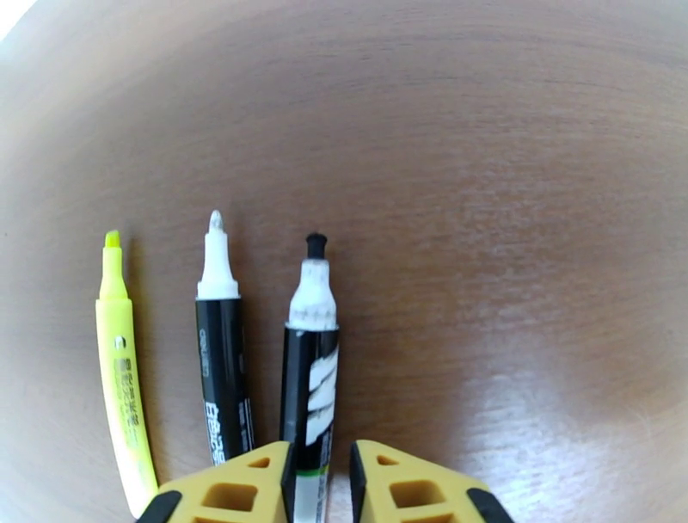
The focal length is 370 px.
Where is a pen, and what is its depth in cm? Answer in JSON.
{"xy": [311, 331], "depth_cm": 8.9}
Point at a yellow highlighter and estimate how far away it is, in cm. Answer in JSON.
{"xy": [118, 371], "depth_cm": 11.2}
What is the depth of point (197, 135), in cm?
11.9
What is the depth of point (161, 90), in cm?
12.6
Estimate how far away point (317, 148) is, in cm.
10.9
